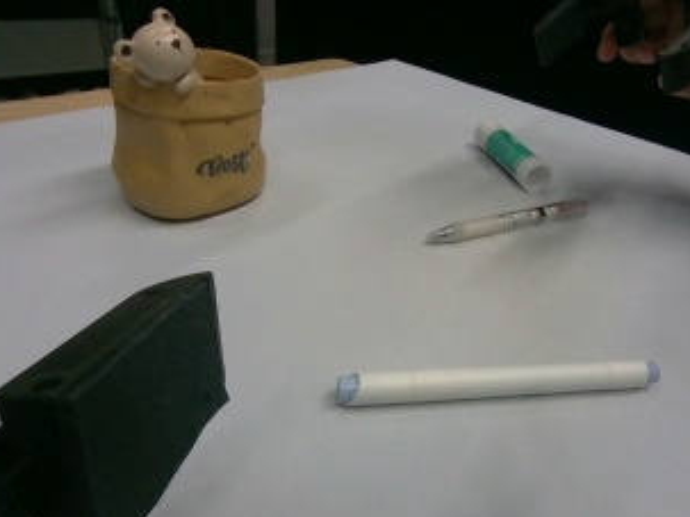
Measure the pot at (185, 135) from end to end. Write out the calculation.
Real span ~ 9.6 cm
Opposite edges: (185, 32), (190, 218)
Apparent span = sqrt((190 - 185)**2 + (218 - 32)**2) = 186 px
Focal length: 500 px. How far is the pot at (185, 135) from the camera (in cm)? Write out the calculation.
Distance from the camera = focal length * real span / apparent span = 500 * 9.6 / 186 = 25.8 cm
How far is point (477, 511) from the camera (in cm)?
16.8
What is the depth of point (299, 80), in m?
0.542
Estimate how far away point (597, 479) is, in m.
0.186
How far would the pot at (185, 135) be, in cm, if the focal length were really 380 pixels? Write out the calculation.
Distance from the camera = focal length * real span / apparent span = 380 * 9.6 / 186 = 19.6 cm
